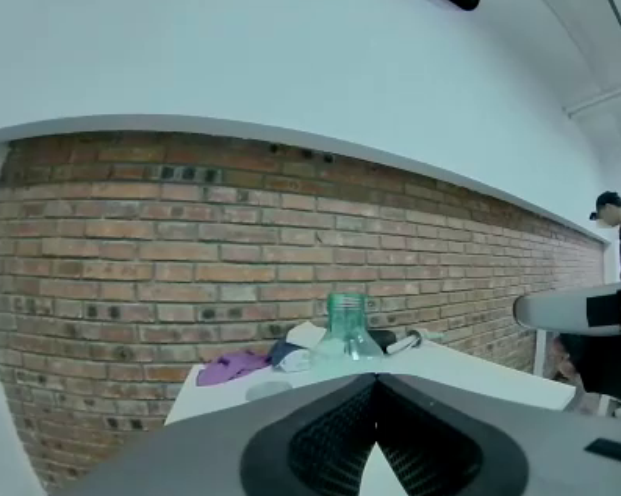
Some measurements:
Between pixel column 410, row 246 and pixel column 532, row 377, the lens is nearest to pixel column 532, row 377.
Pixel column 516, row 160 and pixel column 532, row 377 sit about one hundred twenty-three centimetres from each other.
The distance between the lens and pixel column 188, row 138 is seventy-three centimetres.
